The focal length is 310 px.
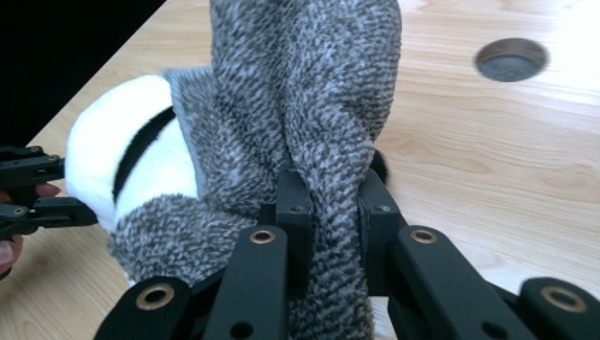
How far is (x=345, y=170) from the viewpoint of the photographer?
8.5 cm

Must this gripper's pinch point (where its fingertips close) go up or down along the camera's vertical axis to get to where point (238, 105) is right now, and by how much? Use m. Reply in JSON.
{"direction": "up", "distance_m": 0.027}

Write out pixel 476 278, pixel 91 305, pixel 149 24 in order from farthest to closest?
pixel 149 24 → pixel 91 305 → pixel 476 278

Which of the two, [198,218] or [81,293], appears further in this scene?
[81,293]

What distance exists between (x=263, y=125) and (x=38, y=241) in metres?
0.374

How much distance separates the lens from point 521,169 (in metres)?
0.203

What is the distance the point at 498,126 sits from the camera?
22.4 centimetres

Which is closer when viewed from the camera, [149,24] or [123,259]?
[123,259]

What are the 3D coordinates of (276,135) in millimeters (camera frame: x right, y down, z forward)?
(-7, -11, 98)

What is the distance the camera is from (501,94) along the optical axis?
236 mm

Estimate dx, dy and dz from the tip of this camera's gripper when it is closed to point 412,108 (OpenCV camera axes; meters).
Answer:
(0.086, -0.058, 0.145)

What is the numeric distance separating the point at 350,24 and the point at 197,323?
0.083 metres

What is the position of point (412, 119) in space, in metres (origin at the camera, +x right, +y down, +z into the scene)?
(0.093, -0.041, 0.251)

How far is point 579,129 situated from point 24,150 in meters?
0.424

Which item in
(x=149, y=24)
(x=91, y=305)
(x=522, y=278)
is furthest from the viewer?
(x=149, y=24)

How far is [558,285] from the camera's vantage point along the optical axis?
0.187 feet

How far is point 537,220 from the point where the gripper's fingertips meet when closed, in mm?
156

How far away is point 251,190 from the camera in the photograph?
0.337ft

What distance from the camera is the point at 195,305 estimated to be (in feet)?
0.204

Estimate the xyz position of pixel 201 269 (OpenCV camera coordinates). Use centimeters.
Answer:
(-2.8, 2.9, 8.8)

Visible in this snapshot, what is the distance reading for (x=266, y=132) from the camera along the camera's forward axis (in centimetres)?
9.7

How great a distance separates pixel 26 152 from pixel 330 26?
29.6 centimetres

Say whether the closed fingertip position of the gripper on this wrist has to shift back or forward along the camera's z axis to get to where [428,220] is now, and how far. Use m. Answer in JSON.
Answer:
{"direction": "forward", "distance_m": 0.094}

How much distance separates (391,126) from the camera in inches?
10.02

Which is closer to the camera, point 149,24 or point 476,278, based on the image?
point 476,278

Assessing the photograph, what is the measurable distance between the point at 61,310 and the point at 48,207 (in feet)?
0.397

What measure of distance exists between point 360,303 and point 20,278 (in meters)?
0.391
